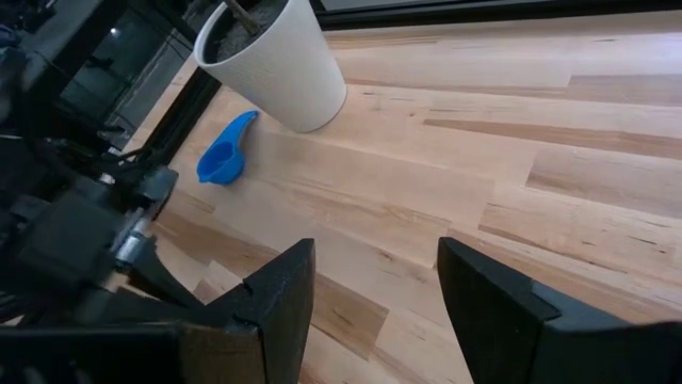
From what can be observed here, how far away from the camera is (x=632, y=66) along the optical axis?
0.282m

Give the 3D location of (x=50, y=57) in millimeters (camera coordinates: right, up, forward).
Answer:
(-646, 297, 747)

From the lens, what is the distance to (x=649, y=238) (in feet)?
0.741

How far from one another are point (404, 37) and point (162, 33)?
402.7 centimetres

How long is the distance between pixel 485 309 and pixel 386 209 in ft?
0.837

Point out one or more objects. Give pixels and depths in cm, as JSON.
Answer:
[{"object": "white plant pot", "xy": [275, 58], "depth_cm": 32.8}, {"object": "light blue cup", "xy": [225, 152], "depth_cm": 46.4}]

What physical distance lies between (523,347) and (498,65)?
344 mm

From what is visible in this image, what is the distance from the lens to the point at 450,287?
0.311ft

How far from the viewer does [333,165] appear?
0.390 metres

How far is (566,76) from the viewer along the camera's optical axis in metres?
0.305

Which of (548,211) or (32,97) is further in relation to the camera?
(32,97)

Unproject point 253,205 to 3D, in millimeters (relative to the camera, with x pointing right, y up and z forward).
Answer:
(-115, -15, 423)

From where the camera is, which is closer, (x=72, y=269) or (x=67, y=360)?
(x=67, y=360)

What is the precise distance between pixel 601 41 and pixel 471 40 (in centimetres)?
12.0

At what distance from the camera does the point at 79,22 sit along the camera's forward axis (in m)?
0.775

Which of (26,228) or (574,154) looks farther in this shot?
(574,154)

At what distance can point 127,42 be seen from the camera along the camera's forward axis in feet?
11.152

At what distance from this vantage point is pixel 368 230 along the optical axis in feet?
1.080
